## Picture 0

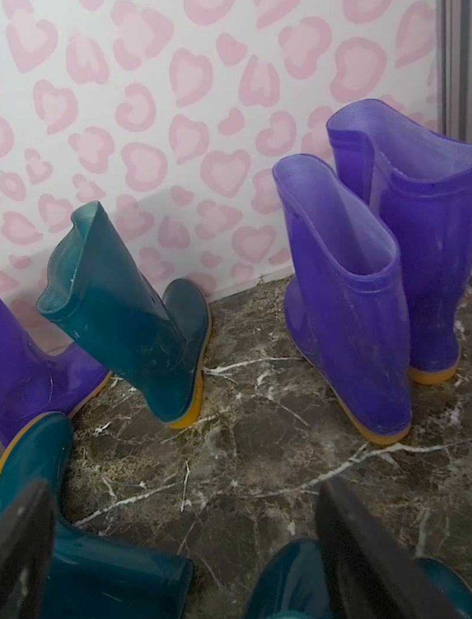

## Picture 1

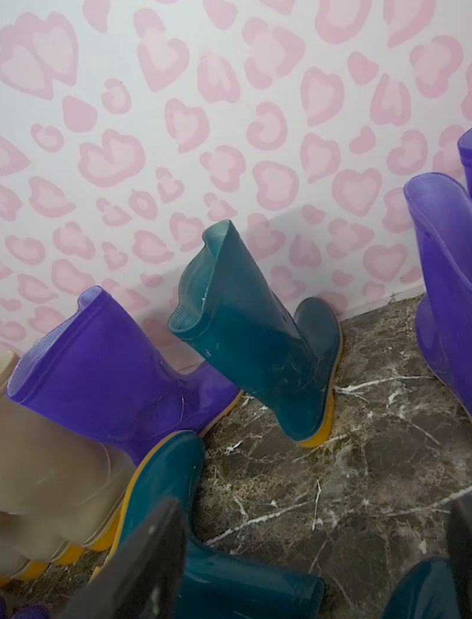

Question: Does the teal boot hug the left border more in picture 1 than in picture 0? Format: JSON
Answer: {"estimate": "no"}

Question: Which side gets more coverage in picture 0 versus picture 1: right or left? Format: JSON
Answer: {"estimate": "right"}

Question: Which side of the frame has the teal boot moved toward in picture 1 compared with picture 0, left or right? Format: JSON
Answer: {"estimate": "right"}

